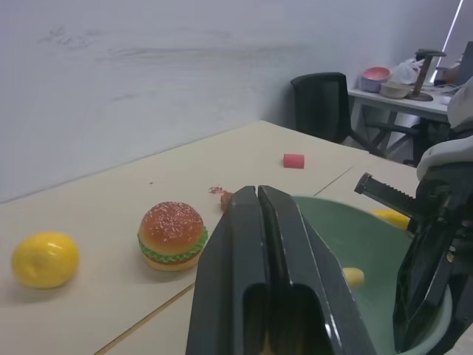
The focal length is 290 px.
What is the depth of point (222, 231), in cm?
7.0
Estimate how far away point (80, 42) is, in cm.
49.5
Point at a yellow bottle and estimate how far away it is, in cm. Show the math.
Position in the image: (45, 259)
Opposite edges: (45, 232), (45, 288)
Size in pixels = 288 - 232 = 56 px
Actual size ≈ 5.9 cm
Depth = focal length * actual size / size in pixels = 290 * 5.9 / 56 = 30.6 cm
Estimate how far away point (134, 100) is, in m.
0.611
